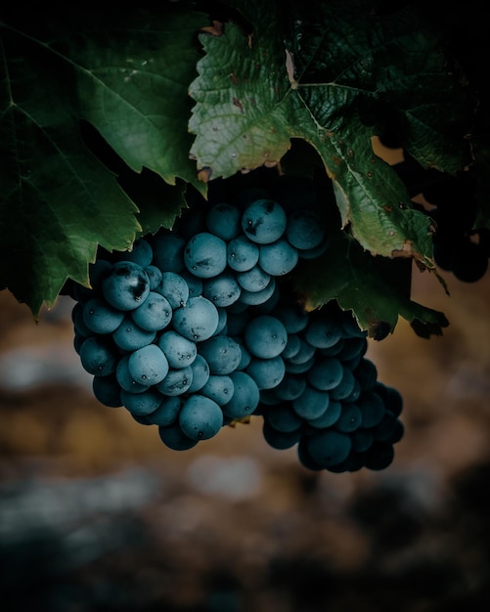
- Guess how far the individual grape located at 242,396 is from the lens. [m]
- It's 0.325 m away.
- What distance is the green grape leaf located at 365,289 from the camera at? [m]
- The camera is 0.324 m from the green grape leaf located at 365,289.
- In this picture, how far from the camera is point 19,0? [m]
- About 0.281 m from the camera.
- Give the depth of the dark blue grape located at 125,285 relative to the camera. [m]
- Depth: 0.295 m.
- How far is the grape cluster located at 233,338 from me, looking through this camera? [m]
- Its depth is about 0.333 m.
